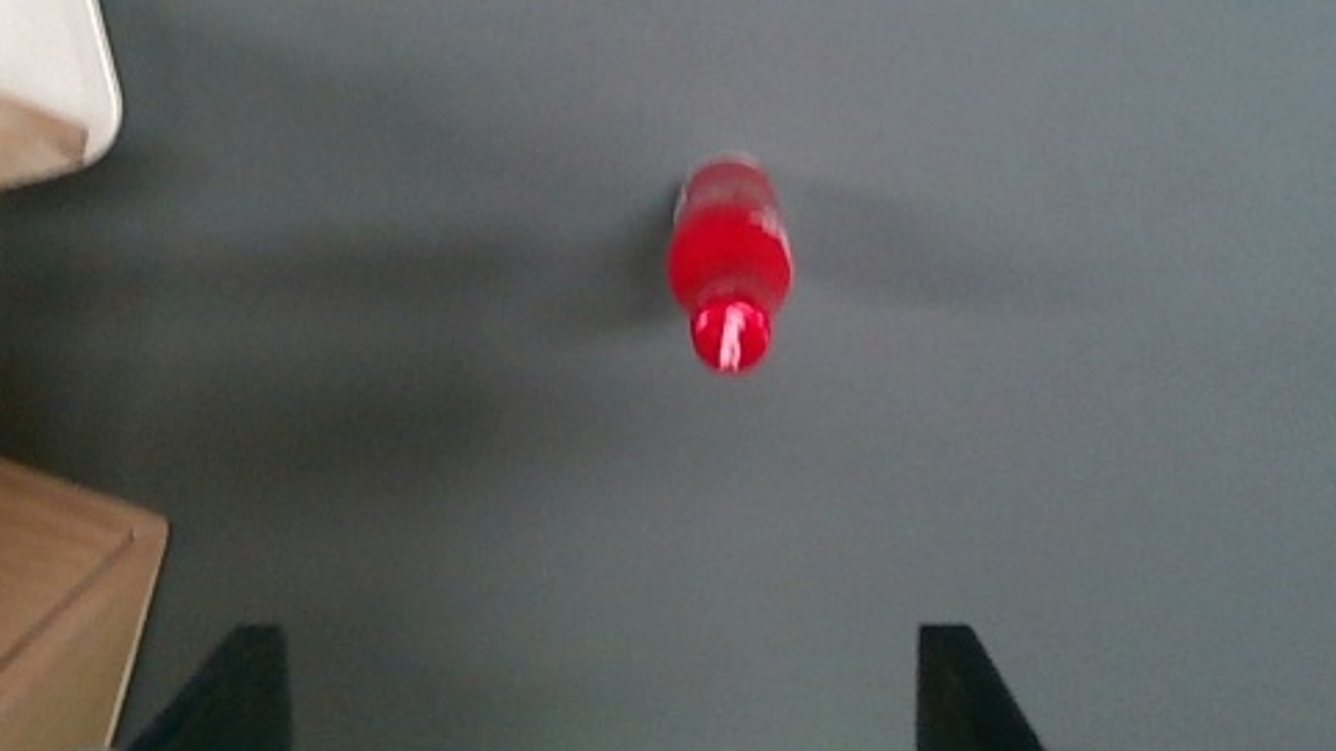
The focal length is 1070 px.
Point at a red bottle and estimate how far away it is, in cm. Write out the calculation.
Location: (730, 242)
Edge pixels: (669, 264), (791, 264)
Span in pixels = 791 − 669 = 122 px
True span ≈ 4.9 cm
Distance = focal length × true span ÷ span in pixels = 1070 × 4.9 ÷ 122 = 43.0 cm
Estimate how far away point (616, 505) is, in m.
0.609
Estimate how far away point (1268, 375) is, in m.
0.568
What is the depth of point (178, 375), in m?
0.594
